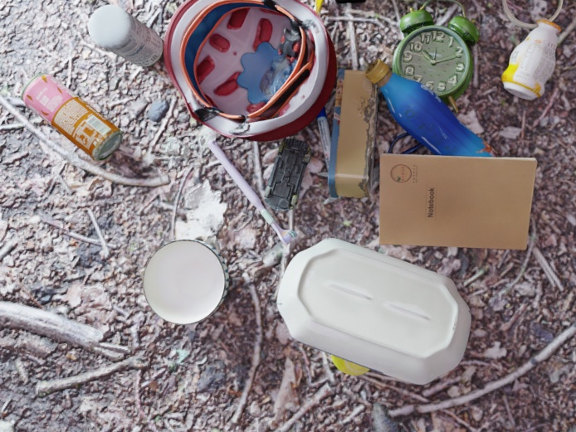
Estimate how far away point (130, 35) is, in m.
1.031
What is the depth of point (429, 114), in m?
0.992
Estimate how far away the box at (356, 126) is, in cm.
104.0
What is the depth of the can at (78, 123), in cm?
110.1
